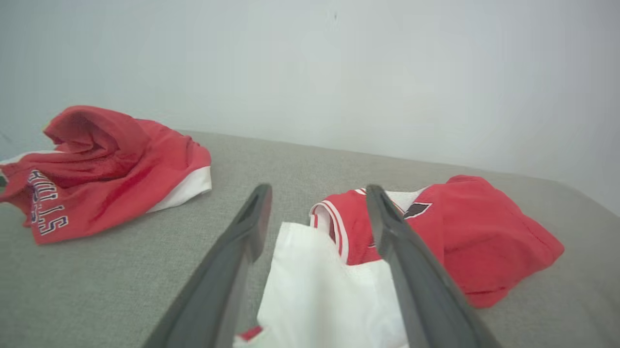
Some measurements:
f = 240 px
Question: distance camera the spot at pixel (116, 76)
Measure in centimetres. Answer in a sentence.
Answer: The z-distance from the camera to the spot at pixel (116, 76) is 55.3cm.

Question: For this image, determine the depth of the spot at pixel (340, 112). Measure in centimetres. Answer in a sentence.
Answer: Looking through the camera, the spot at pixel (340, 112) is about 62.5cm away.

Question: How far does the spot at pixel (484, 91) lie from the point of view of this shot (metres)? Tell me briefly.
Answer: The spot at pixel (484, 91) sits 0.613m from the camera.

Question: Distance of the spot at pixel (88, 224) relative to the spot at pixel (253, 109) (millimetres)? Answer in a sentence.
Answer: A string stretched from the spot at pixel (253, 109) to the spot at pixel (88, 224) would measure 466mm.

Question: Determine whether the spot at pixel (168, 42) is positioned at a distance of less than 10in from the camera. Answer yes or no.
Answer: No.

